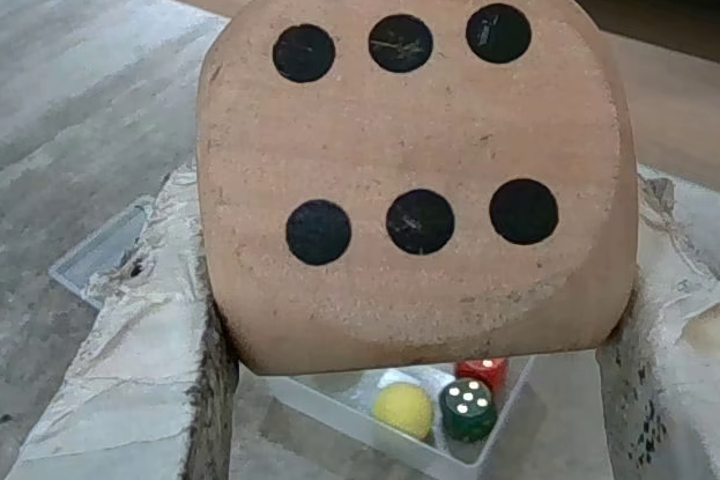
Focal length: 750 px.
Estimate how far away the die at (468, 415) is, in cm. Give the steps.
Real size ≈ 6.3 cm
Opposite edges: (463, 380), (472, 441)
Apparent size = √((472 - 463)² + (441 - 380)²) = 62 px
Distance from the camera = focal length × real size / apparent size = 750 × 6.3 / 62 = 76.2 cm
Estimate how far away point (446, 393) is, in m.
0.77
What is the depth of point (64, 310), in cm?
97.4
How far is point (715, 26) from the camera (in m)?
1.30
